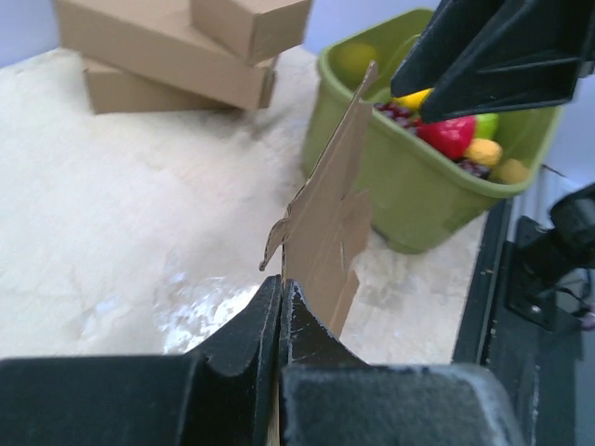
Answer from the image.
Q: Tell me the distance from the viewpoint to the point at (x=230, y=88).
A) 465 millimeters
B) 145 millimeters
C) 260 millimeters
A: A
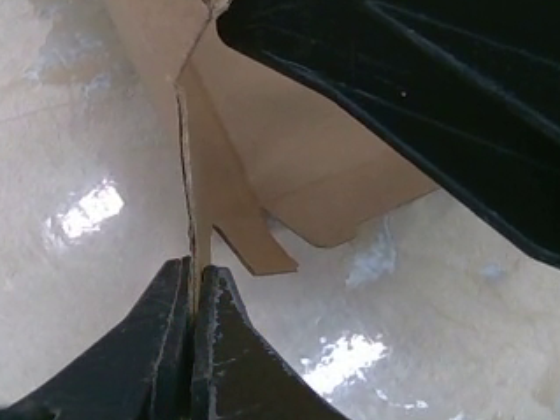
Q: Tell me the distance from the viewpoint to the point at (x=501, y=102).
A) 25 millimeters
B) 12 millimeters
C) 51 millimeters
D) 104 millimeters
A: D
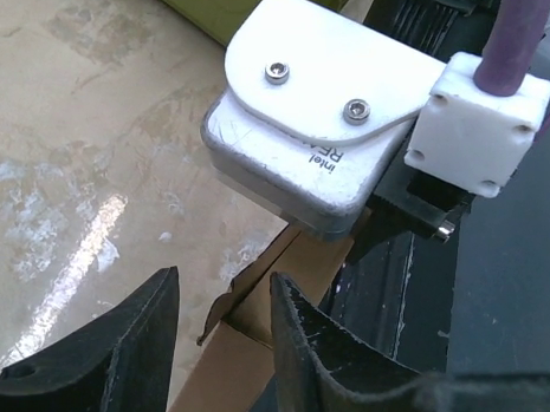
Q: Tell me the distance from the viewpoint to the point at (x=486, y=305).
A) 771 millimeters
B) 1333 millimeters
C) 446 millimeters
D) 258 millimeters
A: C
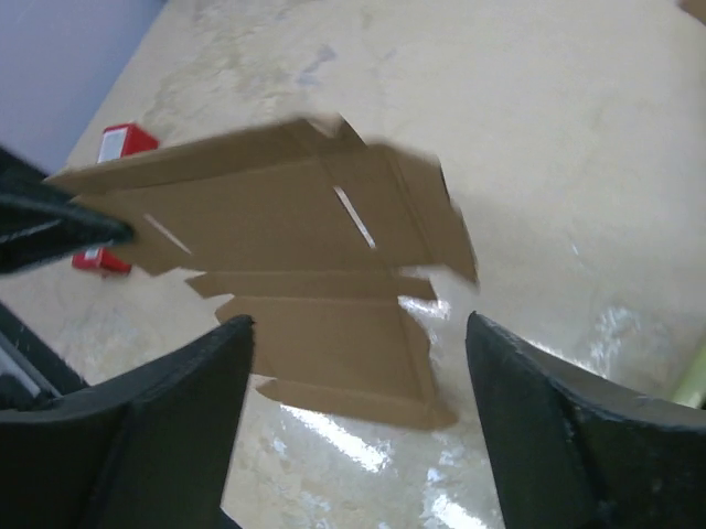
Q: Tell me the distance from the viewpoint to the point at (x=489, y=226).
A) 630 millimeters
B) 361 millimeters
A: B
